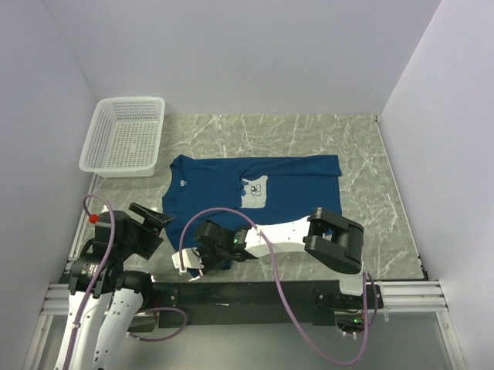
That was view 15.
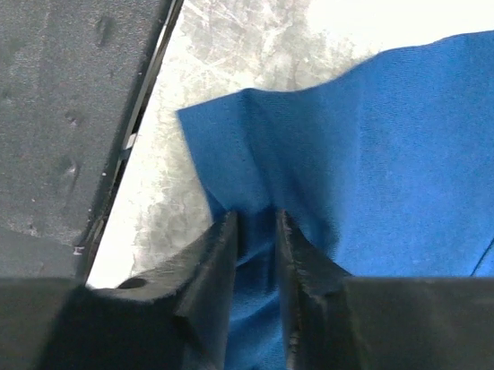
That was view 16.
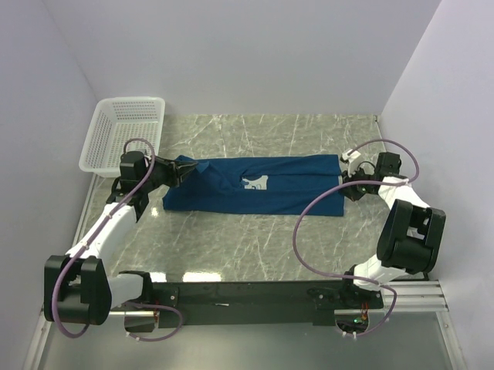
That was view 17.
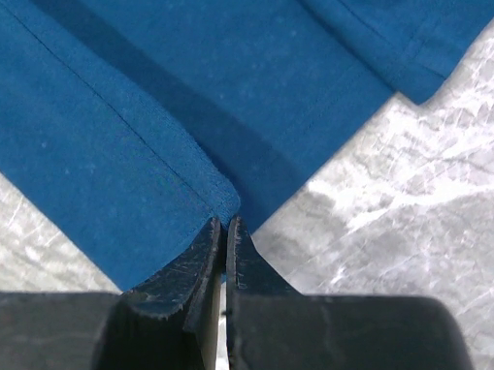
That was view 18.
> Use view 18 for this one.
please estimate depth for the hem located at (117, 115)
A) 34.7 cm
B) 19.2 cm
B
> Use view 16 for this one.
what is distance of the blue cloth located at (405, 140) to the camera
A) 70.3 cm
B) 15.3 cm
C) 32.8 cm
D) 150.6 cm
B
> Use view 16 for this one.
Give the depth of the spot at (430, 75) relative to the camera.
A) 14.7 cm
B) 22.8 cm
A
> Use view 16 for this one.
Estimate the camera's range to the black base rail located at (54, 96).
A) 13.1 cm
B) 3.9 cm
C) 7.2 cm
A
